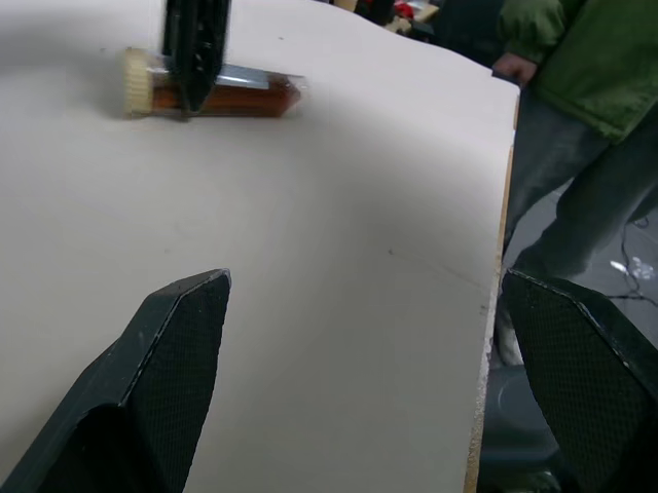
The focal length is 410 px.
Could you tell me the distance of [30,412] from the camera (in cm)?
11.3

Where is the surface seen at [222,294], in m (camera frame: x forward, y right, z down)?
(0.096, -0.026, 0.011)

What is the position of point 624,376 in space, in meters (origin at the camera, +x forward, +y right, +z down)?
(0.062, 0.045, 0.020)

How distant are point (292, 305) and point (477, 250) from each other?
115 millimetres

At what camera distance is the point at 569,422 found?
75 mm

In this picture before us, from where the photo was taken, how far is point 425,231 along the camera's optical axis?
22.4 cm

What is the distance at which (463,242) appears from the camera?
0.739 feet

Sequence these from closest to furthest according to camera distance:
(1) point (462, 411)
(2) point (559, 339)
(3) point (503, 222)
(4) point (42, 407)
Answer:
(2) point (559, 339) < (4) point (42, 407) < (1) point (462, 411) < (3) point (503, 222)

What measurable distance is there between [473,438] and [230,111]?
0.752 ft

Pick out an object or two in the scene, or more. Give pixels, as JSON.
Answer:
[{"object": "green jacket", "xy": [585, 62]}]

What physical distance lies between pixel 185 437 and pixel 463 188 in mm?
241

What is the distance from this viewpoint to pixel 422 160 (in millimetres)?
287

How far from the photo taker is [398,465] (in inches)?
4.96

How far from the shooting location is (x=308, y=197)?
0.722 ft

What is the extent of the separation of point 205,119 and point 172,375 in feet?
0.72

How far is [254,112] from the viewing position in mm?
269

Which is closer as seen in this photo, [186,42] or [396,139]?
[186,42]

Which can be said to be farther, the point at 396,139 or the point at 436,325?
the point at 396,139
